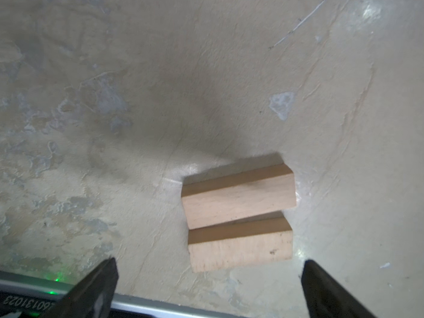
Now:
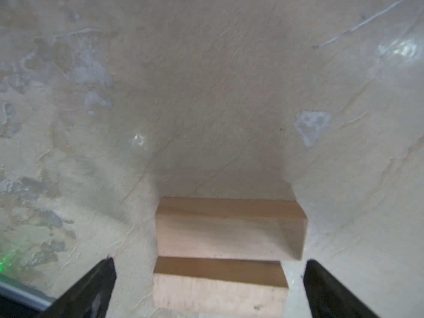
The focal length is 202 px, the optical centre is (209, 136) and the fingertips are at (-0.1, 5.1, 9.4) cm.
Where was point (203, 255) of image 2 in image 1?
[223, 220]
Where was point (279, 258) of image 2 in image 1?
[280, 208]
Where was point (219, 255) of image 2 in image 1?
[234, 217]
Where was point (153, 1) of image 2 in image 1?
[148, 42]
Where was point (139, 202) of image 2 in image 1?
[166, 194]
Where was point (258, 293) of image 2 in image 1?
[270, 240]
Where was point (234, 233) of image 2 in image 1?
[242, 197]
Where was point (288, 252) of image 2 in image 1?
[285, 201]
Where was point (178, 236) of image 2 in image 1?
[201, 210]
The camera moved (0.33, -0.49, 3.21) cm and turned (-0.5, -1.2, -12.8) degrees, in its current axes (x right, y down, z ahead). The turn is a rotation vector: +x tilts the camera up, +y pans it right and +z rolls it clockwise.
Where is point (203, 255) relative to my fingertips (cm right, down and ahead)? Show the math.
Same point in image 1: (223, 220)
Lens distortion: small
Without the rotation = (223, 220) rotated by (0.5, 1.2, 12.8) degrees = (208, 219)
Disparity in y = 219 − 255 = -36 px
Pixels from centre = 219 − 136 = 83 px
Depth = (focal length × move down − pixels from centre × move ahead) / disparity = (202 × (-0.49) − 83 × 3.21) / (-36) = (-98.98 − 266.43) / (-36) = -365.41 / (-36) = 10.2 cm
Right of the camera ≈ -0.3 cm
Down from the camera ≈ 5.7 cm
From the fingertips = (right, down, depth) − fingertips = (-0.3, 5.7, 10.2) − (-0.1, 5.1, 9.4) = (-0.2, 0.6, 0.8) cm
Is that point where the fingertips would close? yes
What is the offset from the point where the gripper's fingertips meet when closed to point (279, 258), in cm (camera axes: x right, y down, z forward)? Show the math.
Same point in image 1: (280, 208)
Lens distortion: small
Without the rotation = (280, 208) rotated by (0.5, 1.2, 12.8) degrees = (267, 221)
Disparity in y = 221 − 258 = -37 px
Pixels from centre = 221 − 136 = 85 px
Depth = (focal length × move down − pixels from centre × move ahead) / disparity = (202 × (-0.49) − 85 × 3.21) / (-37) = (-98.98 − 272.85) / (-37) = -371.83 / (-37) = 10.0 cm
Right of the camera ≈ 3.5 cm
Down from the camera ≈ 5.7 cm
From the fingertips = (right, down, depth) − fingertips = (3.5, 5.7, 10.0) − (-0.1, 5.1, 9.4) = (3.6, 0.6, 0.6) cm
Is that point where the fingertips would close? maybe
